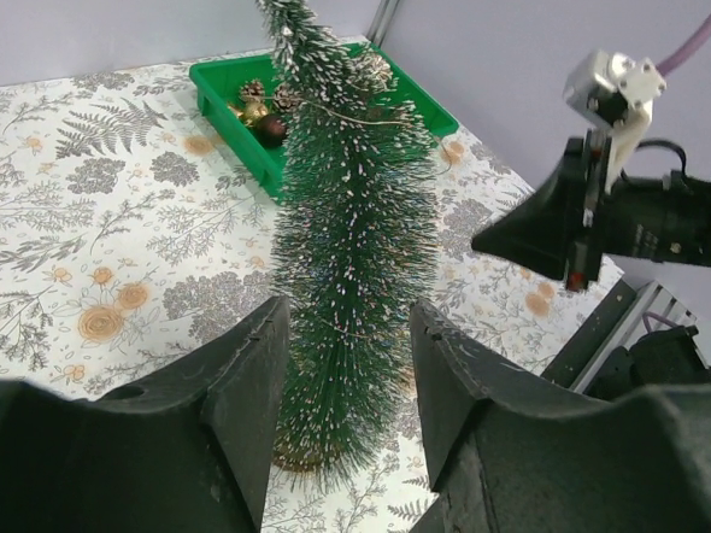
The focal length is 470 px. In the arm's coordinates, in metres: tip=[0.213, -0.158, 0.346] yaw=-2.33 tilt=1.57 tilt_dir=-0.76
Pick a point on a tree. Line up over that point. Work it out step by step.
Tree: pixel (356, 236)
Going straight down, the gripper lands at: (220, 516)
Offset right in the picture ≈ 0.018 m
Offset up in the picture ≈ 0.075 m
Picture right, in the arm's axes = (cos(yaw), sin(yaw)) = (cos(-2.33), sin(-2.33)) = (-0.688, -0.725)
Picture up, in the arm's axes = (-sin(yaw), cos(yaw)) = (0.725, -0.688)
Move = offset right · picture right + offset up · picture up = 0.018 · (-0.688, -0.725) + 0.075 · (0.725, -0.688) = (0.042, -0.065) m
Goal = tip + move = (0.213, -0.158) + (0.042, -0.065) = (0.255, -0.223) m
Length of the move = √(0.042² + (-0.065)²) = 0.077 m
Lined up before moving (within 0.02 m)? 0.077 ≥ 0.02, so no
